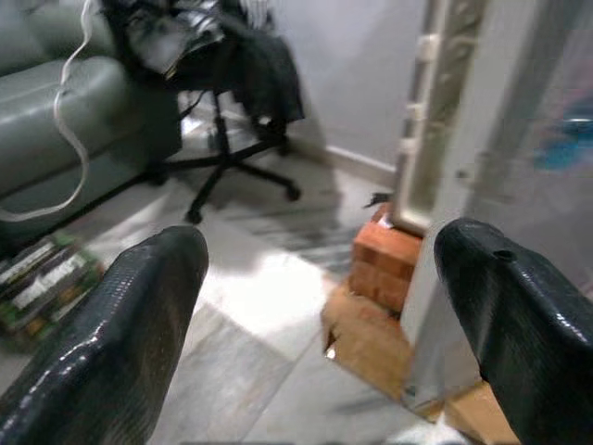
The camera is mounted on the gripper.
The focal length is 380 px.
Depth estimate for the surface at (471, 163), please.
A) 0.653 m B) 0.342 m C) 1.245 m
B)
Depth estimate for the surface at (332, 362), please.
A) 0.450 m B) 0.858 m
B)
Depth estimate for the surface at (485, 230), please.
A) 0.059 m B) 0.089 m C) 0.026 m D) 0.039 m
B)
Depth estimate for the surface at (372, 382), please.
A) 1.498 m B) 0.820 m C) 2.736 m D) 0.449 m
B)
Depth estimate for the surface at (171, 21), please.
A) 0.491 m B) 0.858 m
B)
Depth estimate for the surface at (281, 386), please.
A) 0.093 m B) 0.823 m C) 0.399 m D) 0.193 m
B)
